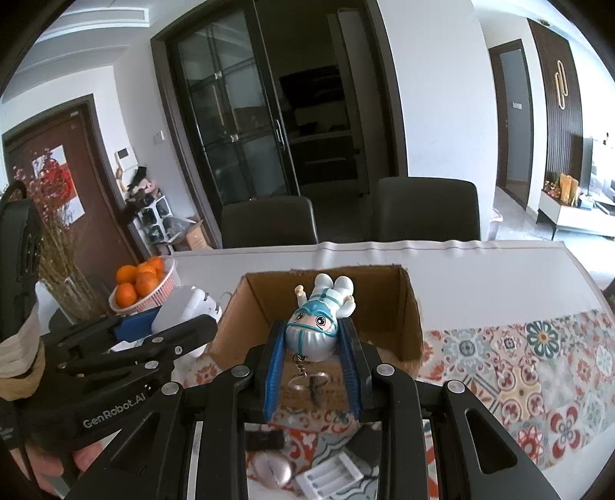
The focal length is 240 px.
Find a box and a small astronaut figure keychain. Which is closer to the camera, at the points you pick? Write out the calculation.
Box: pixel (385, 318), depth ≈ 35.3 cm
Small astronaut figure keychain: pixel (310, 337), depth ≈ 10.1 cm
Comparison: 10.1 < 35.3
Closer to the camera: small astronaut figure keychain
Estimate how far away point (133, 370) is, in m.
0.071
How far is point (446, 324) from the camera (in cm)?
36.9
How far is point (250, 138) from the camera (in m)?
1.404
